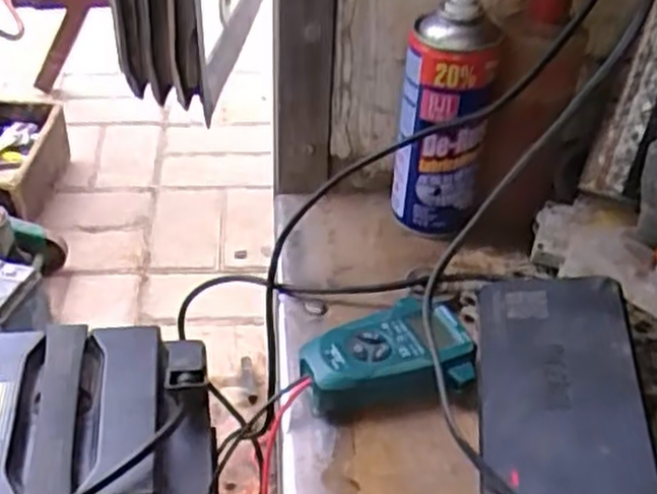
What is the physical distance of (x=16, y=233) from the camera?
101.9 cm

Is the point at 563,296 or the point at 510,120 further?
the point at 510,120

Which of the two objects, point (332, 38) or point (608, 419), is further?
point (332, 38)

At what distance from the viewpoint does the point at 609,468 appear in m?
0.391

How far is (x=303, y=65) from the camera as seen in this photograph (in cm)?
63.2

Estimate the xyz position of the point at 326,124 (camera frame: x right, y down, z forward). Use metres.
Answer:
(-0.002, -0.098, 0.647)

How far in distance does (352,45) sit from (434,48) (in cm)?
8.4

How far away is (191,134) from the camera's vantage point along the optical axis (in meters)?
1.412

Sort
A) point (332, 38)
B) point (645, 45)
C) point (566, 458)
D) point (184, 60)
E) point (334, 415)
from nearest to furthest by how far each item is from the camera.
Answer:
1. point (566, 458)
2. point (334, 415)
3. point (645, 45)
4. point (332, 38)
5. point (184, 60)

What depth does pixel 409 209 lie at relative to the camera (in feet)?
2.037

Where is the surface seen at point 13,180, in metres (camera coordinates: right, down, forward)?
(-0.454, -0.096, 1.153)

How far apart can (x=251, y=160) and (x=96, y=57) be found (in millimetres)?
407

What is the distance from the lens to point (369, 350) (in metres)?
0.487

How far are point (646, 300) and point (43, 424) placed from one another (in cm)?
41.9

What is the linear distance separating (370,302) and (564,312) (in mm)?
138

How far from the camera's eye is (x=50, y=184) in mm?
1190

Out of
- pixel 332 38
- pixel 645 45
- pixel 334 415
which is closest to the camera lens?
pixel 334 415

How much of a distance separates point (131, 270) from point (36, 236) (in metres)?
0.129

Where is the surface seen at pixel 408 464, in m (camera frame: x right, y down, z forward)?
(0.046, 0.125, 0.456)

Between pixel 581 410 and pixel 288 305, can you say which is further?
pixel 288 305

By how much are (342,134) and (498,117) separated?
0.442ft

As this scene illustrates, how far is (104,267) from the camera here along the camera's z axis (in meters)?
1.088

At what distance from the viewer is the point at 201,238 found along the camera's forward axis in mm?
1162
